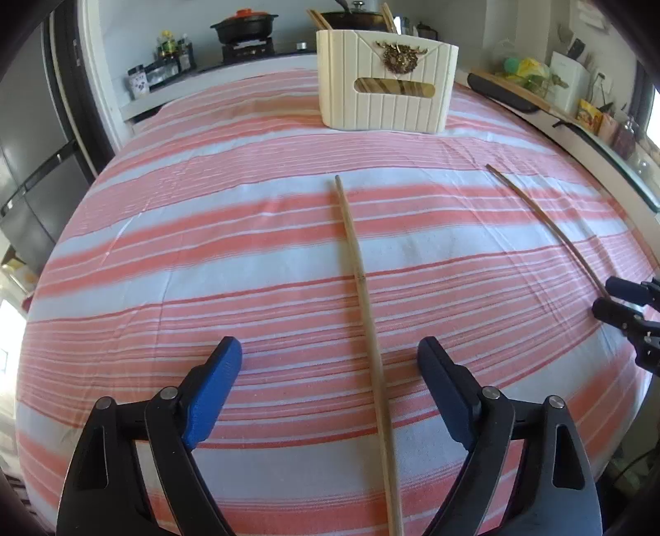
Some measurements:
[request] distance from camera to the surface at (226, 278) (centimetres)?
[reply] 14.1 cm.
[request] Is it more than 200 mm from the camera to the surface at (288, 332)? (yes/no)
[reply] No.
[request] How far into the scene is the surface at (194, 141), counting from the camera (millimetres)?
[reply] 266 mm.
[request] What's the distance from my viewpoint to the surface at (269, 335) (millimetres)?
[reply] 120 mm.
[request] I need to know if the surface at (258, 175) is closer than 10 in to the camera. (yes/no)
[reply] Yes.
